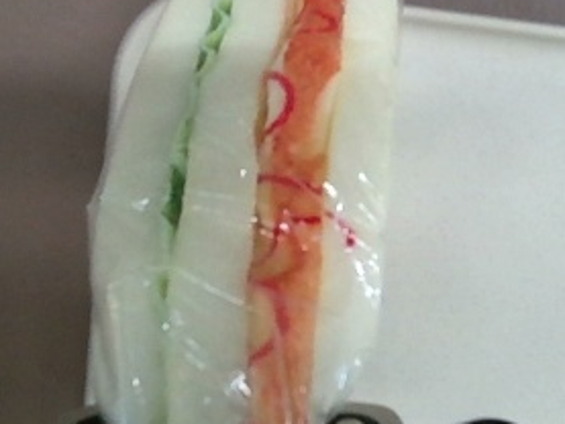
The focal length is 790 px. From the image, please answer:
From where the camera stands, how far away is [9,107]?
0.279 meters

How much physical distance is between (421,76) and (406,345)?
94 millimetres

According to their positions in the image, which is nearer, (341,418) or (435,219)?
(341,418)

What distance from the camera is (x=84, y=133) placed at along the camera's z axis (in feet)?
0.916

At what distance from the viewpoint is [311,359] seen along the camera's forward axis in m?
0.139

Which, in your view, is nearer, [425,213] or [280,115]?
[280,115]

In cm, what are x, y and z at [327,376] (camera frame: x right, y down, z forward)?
(0.8, 2.8, 14.0)

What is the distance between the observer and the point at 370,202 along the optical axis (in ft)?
0.479

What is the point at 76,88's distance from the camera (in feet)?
0.904

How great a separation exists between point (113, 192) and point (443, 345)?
0.164m

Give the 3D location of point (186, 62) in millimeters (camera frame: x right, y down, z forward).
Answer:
(-20, -31, 162)

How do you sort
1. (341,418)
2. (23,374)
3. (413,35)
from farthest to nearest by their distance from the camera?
(23,374), (413,35), (341,418)

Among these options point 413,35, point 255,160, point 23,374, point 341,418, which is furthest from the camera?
point 23,374

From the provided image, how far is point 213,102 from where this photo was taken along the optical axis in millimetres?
153

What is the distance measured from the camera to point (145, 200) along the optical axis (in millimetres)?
149

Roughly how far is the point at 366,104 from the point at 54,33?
159mm

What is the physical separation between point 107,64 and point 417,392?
0.157 meters

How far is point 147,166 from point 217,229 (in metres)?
0.020

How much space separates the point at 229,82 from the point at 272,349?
5.2 cm

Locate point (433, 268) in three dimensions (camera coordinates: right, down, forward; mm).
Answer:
(52, 19, 274)

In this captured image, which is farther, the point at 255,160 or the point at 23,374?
the point at 23,374

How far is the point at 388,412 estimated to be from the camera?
129 millimetres

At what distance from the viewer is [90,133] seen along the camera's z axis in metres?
0.279
